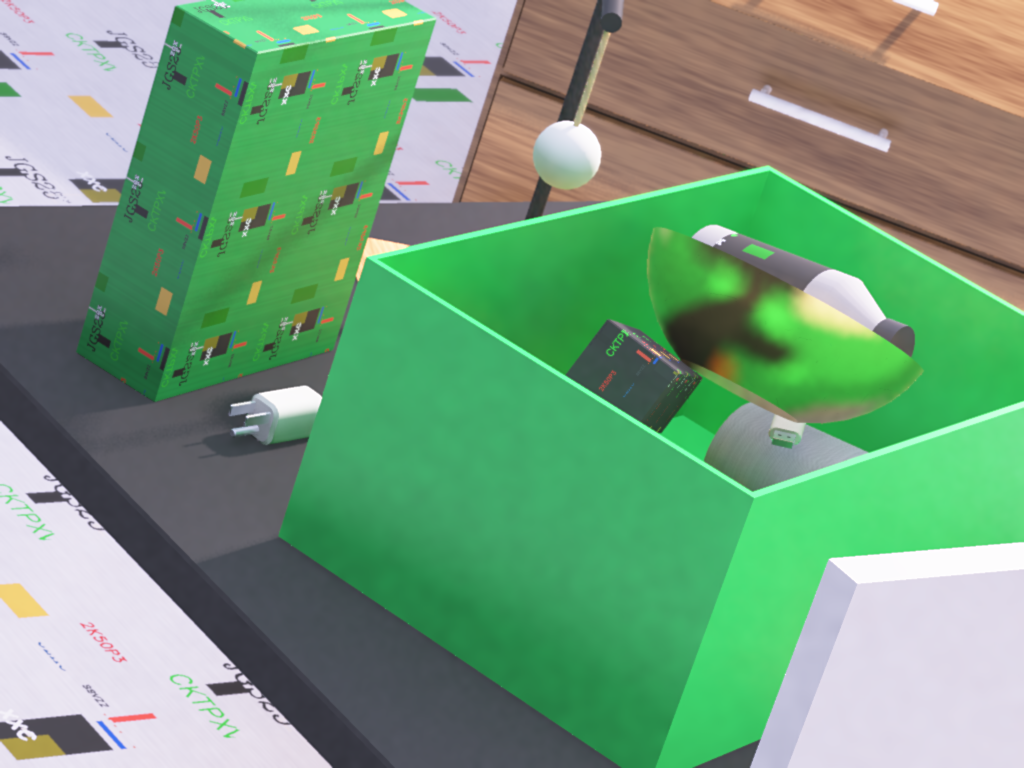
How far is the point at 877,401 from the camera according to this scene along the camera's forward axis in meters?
2.281

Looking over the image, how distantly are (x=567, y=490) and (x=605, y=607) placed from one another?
0.204ft

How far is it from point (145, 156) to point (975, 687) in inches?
25.77

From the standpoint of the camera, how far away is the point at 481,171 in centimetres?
390.1

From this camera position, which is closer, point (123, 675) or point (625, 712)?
point (625, 712)

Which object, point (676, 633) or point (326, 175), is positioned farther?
point (326, 175)

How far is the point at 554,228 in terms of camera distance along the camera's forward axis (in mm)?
2295

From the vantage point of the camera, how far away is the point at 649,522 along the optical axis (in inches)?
82.04

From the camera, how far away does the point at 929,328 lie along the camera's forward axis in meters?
2.410

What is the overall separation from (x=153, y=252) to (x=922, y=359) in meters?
0.452

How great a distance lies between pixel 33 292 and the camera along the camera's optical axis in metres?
2.416

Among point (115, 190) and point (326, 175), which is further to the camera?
point (115, 190)

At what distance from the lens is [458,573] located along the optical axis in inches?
85.17

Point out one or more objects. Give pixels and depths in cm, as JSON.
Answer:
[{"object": "bowl", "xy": [769, 336], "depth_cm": 223.5}, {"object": "charger", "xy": [278, 415], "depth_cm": 231.8}]

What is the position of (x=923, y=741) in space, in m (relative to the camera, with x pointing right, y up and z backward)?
(0.184, -0.160, -1.865)

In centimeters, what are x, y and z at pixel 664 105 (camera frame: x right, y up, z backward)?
(14.0, 25.6, -383.6)

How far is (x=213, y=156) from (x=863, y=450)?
408 mm

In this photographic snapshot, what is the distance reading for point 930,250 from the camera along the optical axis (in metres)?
3.825
